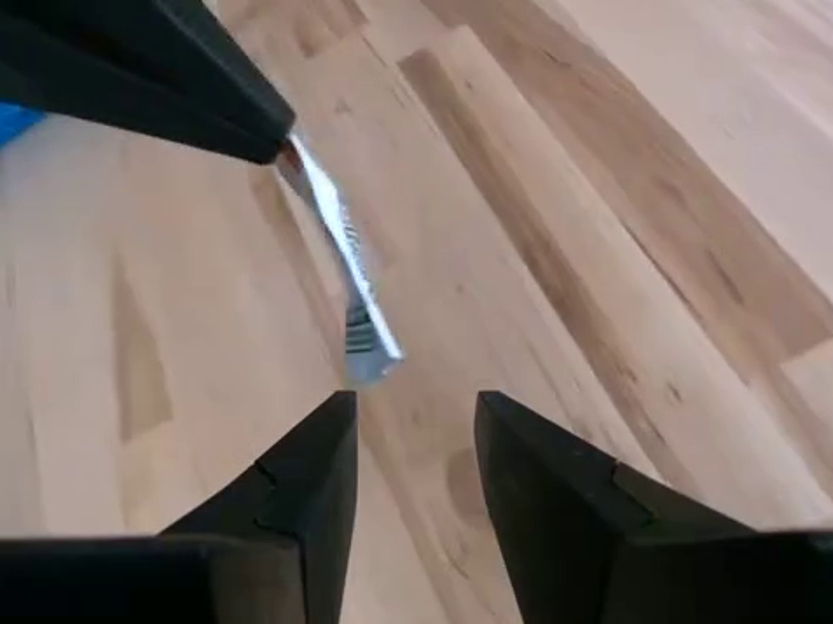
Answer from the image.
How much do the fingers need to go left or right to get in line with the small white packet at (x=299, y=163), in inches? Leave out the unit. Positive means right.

-1

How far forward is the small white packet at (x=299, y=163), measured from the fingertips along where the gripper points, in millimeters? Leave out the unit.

5

